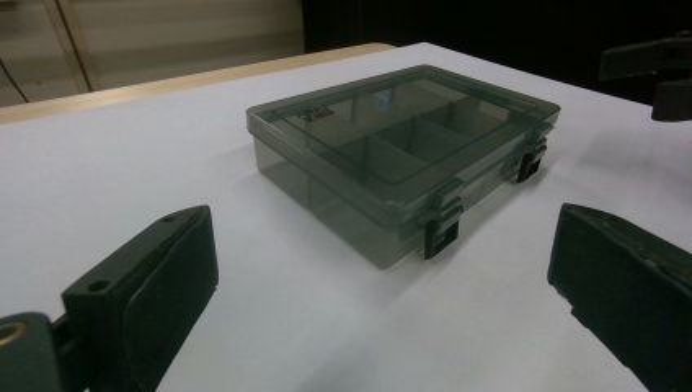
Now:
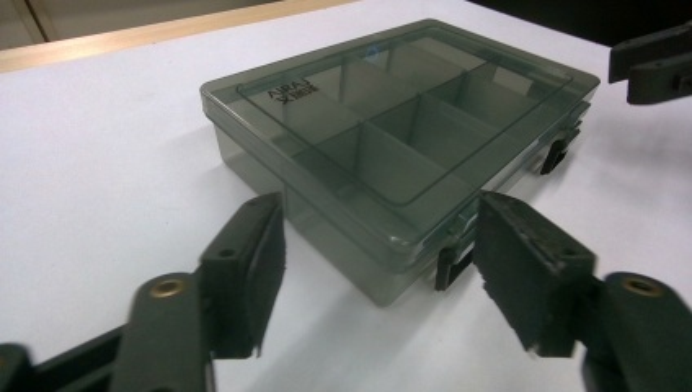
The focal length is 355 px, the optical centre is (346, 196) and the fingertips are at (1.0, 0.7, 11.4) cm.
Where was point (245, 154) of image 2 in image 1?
[278, 160]
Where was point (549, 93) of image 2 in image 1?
[516, 117]
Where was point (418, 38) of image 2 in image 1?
[416, 79]
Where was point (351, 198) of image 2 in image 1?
[360, 179]
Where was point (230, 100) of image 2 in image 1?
[269, 119]
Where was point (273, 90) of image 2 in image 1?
[300, 112]
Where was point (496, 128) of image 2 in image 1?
[469, 139]
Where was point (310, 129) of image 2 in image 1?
[330, 138]
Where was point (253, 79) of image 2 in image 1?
[285, 105]
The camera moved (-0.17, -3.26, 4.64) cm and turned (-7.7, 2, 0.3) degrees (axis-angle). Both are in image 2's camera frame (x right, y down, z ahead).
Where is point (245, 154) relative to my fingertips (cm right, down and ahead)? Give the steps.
In image 1: (278, 160)
Lens distortion: small
Without the rotation = (278, 160) rotated by (7.7, -2, -0.3) degrees = (263, 111)
Parallax in y = 111 - 154 = -43 px
Pixels from centre = 111 - 196 = -85 px
Depth = (focal length * move down - pixels from centre * move ahead) / parallax = (355 * (-3.26) - (-85) * 4.64) / (-43) = (-1157.3 - (-394.4)) / (-43) = -762.9 / (-43) = 17.7 cm
Right of the camera = (x - centre x) * depth / focal length = (245 - 346) * 17.7 / 355 = -5.0 cm
Down from the camera = (y - centre y) * depth / focal length = (154 - 196) * 17.7 / 355 = -2.1 cm
From the fingertips = (right, down, depth) - fingertips = (-5.0, -2.1, 17.7) - (1.0, 0.7, 11.4) = (-6.0, -2.8, 6.3) cm
Between the fingers? no
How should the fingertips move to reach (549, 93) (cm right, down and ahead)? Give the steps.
In image 1: (516, 117)
Lens distortion: small
Without the rotation = (516, 117) rotated by (7.7, -2, -0.3) degrees = (507, 66)
Parallax in x = 507 - 549 = -42 px
Pixels from centre = 507 - 346 = 161 px
Depth = (focal length * move right - pixels from centre * move ahead) / parallax = (355 * (-0.17) - 161 * 4.64) / (-42) = (-60.35 - 747.04) / (-42) = -807.39 / (-42) = 19.2 cm
Right of the camera = (x - centre x) * depth / focal length = (549 - 346) * 19.2 / 355 = 11.0 cm
Down from the camera = (y - centre y) * depth / focal length = (93 - 196) * 19.2 / 355 = -5.6 cm
From the fingertips = (right, down, depth) - fingertips = (11.0, -5.6, 19.2) - (1.0, 0.7, 11.4) = (10.0, -6.3, 7.8) cm
Between the fingers? no
